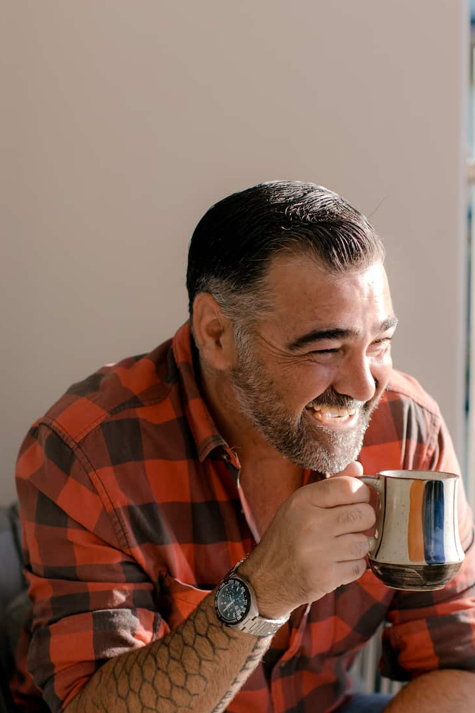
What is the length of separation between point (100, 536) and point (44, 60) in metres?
1.03

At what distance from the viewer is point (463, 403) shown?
6.31 feet

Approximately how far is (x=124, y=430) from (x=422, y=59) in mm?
958

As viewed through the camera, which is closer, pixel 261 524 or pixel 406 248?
pixel 261 524

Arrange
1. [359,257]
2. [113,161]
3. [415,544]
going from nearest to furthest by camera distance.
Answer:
[415,544] → [359,257] → [113,161]

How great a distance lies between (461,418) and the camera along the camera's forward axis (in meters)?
1.91

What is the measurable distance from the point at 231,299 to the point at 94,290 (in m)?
0.67

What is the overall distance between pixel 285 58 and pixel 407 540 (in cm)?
111

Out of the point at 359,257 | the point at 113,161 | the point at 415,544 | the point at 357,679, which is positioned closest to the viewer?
the point at 415,544

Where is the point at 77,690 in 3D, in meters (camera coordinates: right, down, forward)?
(-0.18, 0.38, 1.20)

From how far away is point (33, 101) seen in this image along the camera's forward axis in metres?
1.96

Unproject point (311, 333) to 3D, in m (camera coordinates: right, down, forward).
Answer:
(0.09, -0.03, 1.25)

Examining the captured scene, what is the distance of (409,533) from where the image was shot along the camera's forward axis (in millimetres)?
1072

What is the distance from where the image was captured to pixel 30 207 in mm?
1957

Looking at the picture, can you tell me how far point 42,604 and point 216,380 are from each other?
36 centimetres

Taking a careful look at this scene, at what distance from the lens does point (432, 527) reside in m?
1.07

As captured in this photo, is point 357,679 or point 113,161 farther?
point 113,161

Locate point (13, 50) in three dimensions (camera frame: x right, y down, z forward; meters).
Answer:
(-0.40, -0.54, 1.96)

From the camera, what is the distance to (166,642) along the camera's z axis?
45.7 inches

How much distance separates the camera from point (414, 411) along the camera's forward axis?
145 cm

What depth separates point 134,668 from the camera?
3.81 feet

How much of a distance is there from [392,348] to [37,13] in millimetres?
859

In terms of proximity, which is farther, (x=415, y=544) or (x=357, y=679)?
(x=357, y=679)
